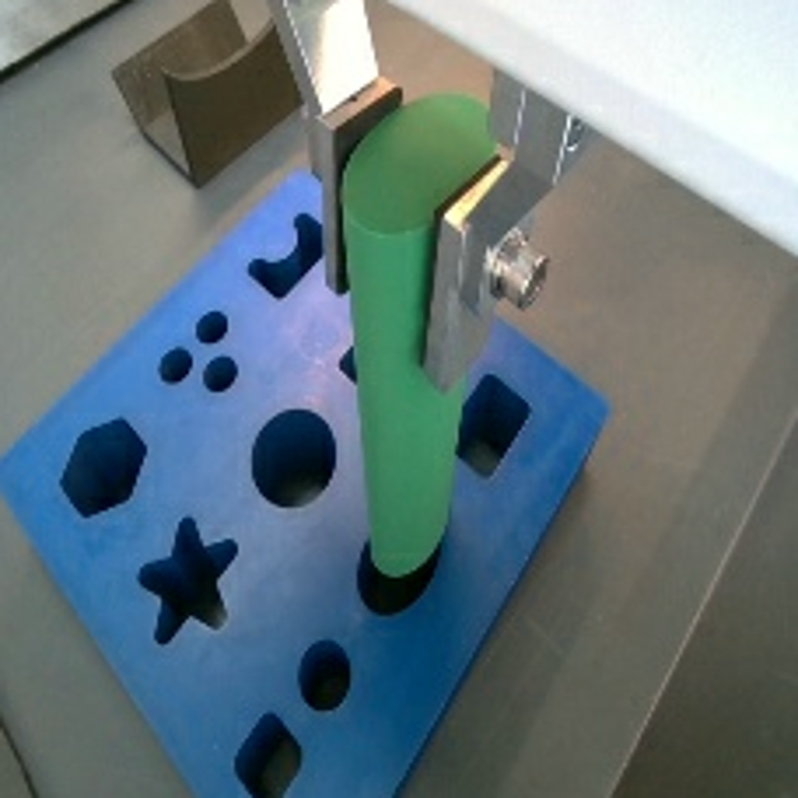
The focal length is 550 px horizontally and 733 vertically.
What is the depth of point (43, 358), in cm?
37.1
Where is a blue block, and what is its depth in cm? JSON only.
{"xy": [295, 712], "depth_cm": 22.5}
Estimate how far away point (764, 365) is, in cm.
34.7
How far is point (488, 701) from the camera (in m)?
0.271
